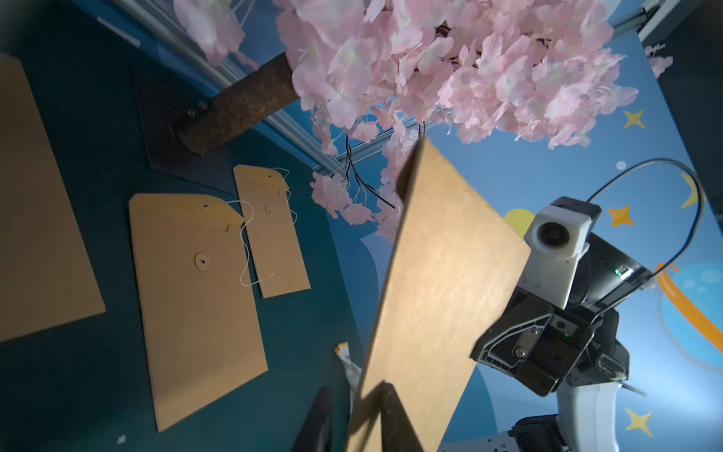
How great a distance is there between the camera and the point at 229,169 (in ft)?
1.486

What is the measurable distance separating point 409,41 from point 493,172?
63.2 cm

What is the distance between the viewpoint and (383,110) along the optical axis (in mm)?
331

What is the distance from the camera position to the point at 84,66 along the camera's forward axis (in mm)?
282

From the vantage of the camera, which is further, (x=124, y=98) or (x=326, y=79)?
(x=124, y=98)

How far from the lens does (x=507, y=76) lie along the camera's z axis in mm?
251

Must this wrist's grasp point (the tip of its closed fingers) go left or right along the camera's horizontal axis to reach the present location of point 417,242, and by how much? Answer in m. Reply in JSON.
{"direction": "right", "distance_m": 0.020}

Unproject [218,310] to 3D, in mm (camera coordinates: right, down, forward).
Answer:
(-191, 84, 350)

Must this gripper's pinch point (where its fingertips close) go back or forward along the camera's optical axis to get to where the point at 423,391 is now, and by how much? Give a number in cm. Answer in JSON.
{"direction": "forward", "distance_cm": 2.8}

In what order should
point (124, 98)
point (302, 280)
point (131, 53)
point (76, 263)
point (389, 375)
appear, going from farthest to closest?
point (302, 280) → point (131, 53) → point (124, 98) → point (76, 263) → point (389, 375)

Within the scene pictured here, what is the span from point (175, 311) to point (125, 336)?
5.2 cm

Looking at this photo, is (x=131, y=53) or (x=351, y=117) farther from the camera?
(x=131, y=53)

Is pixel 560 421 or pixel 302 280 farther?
pixel 302 280

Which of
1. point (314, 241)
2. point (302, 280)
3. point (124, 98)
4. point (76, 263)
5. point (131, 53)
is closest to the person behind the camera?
point (76, 263)

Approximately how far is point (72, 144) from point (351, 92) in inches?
11.40

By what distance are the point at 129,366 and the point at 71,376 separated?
0.041 metres

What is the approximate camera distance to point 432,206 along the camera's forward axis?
83 mm

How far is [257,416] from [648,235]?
0.948 metres

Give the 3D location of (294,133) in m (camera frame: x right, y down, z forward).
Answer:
(-0.150, -0.254, 0.611)

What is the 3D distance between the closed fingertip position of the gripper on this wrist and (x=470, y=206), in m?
0.079

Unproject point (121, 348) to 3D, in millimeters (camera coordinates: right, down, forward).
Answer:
(-226, 92, 243)

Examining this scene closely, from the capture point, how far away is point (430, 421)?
0.144m

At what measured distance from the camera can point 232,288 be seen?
0.383 meters

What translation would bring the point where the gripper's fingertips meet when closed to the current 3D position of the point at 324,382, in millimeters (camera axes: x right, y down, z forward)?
(-70, 226, 456)

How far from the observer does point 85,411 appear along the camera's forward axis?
0.687 feet

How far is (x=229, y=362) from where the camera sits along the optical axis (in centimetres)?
34.6

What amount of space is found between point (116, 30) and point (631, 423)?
1249mm
